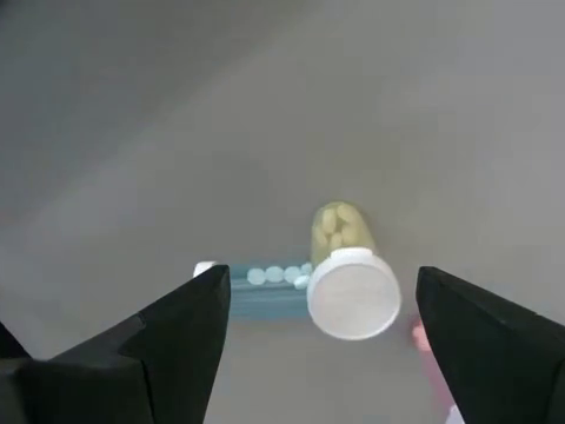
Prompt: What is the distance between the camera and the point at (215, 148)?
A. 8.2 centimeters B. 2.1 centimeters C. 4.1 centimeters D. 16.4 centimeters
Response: D

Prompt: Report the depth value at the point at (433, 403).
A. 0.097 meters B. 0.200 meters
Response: B

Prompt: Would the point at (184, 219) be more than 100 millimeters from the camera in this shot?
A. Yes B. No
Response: A

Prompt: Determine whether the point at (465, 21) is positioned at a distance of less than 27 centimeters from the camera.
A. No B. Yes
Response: B

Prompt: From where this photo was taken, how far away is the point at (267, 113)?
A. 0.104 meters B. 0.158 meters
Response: B

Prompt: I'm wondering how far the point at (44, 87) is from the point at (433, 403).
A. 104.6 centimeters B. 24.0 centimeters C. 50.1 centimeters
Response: B

